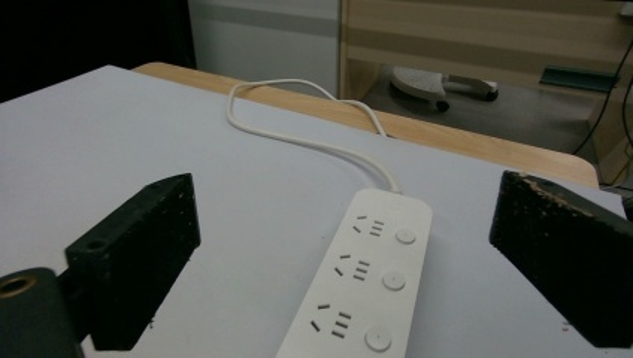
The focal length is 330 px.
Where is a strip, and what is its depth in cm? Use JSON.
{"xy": [365, 291], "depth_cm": 21.2}
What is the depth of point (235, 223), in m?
0.303
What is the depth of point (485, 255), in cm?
26.9
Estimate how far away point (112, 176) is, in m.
0.362
